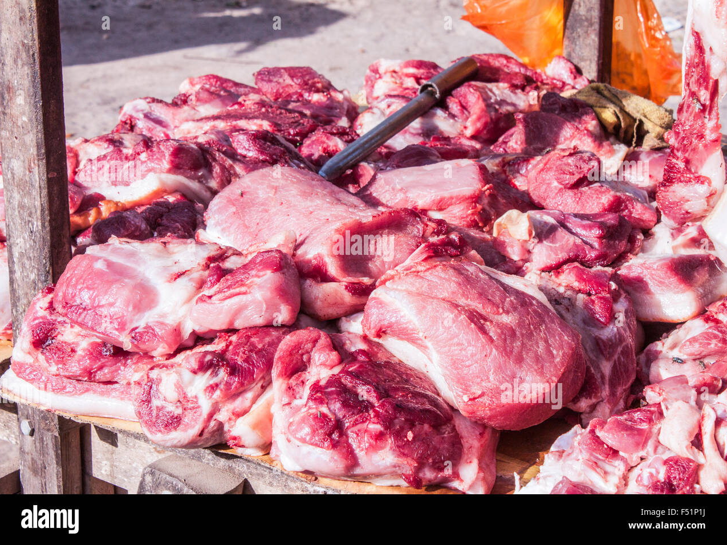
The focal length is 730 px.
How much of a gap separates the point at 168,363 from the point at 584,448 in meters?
1.50

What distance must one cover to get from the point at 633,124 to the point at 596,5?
126 centimetres

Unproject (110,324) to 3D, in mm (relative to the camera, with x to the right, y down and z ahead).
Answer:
(-954, 197, 2761)

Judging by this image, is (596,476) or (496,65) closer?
(596,476)

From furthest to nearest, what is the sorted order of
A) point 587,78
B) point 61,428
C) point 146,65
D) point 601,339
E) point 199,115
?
point 146,65 → point 587,78 → point 199,115 → point 61,428 → point 601,339

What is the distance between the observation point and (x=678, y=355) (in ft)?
9.63

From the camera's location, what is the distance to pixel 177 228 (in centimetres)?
353

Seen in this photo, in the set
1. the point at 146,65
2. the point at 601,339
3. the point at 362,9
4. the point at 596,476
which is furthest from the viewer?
the point at 362,9

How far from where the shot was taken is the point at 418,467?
2.41 m

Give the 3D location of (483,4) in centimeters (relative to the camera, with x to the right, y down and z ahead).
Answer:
(97, -216, 591)

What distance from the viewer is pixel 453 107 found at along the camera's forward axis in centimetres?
492

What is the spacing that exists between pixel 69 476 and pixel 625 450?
8.84ft

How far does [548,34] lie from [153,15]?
11294 mm

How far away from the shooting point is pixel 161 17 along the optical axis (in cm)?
1511

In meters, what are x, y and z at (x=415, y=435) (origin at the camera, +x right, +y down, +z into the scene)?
(0.17, 0.54, 2.41)

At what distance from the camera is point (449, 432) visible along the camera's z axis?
251 cm

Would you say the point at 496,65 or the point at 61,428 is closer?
the point at 61,428

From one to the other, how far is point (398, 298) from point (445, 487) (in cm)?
67

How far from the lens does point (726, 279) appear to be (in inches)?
129

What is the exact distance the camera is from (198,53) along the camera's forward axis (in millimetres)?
13327

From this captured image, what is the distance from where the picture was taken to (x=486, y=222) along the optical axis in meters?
3.53
